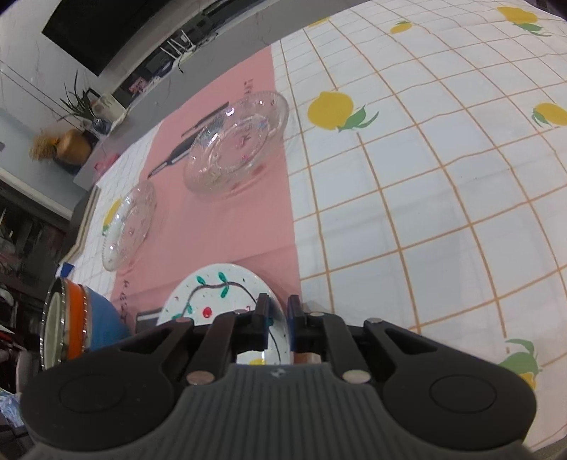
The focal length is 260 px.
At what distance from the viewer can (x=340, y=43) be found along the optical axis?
10.81 inches

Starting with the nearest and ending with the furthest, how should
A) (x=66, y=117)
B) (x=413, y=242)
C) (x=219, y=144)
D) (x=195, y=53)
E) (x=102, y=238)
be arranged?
(x=413, y=242) < (x=219, y=144) < (x=102, y=238) < (x=195, y=53) < (x=66, y=117)

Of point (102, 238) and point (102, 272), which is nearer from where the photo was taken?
point (102, 272)

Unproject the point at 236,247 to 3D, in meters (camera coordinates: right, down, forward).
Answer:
(-0.034, 0.007, 0.215)

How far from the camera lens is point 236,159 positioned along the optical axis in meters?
0.27

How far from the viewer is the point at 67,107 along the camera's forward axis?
57.71 inches

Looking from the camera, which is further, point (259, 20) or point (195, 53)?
point (195, 53)

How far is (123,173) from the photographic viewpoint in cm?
50.5

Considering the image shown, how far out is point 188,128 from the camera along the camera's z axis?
39.0 centimetres

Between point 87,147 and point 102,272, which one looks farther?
point 87,147

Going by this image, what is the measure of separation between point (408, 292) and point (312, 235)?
76mm

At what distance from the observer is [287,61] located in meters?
0.32

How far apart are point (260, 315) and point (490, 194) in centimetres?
15.0

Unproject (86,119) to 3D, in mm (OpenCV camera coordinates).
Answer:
(-1568, -976, 1589)

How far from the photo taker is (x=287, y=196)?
8.20 inches

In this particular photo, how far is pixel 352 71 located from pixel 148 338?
0.29 m

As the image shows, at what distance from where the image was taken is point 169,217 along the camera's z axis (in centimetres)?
29.6

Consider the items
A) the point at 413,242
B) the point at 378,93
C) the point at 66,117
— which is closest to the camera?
the point at 413,242

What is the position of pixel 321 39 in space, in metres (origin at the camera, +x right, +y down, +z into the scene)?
(0.063, -0.294, 0.308)

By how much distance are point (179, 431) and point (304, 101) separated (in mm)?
285

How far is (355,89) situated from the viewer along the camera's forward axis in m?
0.22

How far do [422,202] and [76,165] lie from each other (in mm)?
2697

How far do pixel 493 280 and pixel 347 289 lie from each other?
0.09 m
